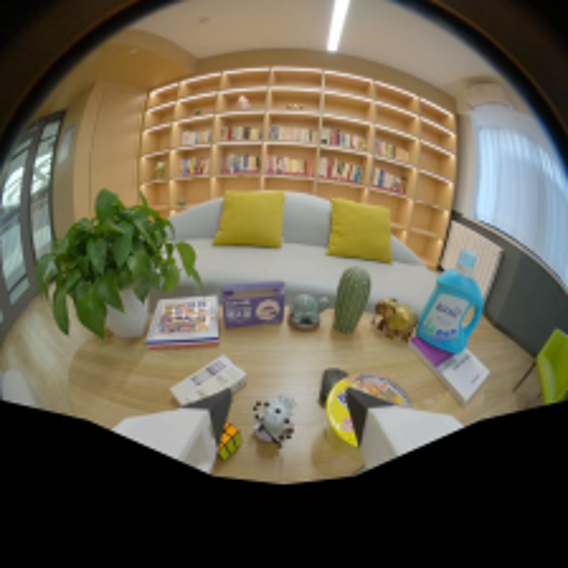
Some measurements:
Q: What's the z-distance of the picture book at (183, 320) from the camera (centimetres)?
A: The picture book at (183, 320) sits about 53 centimetres away.
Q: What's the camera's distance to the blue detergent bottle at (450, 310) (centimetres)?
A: Its depth is about 44 centimetres.
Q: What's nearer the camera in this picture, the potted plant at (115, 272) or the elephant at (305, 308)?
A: The potted plant is closest.
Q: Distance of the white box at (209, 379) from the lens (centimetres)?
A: It's roughly 38 centimetres from the lens.
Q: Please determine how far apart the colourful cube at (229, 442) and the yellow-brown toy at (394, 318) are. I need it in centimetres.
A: I'd say 48 centimetres.
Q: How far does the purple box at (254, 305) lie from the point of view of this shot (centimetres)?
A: 55 centimetres, roughly.
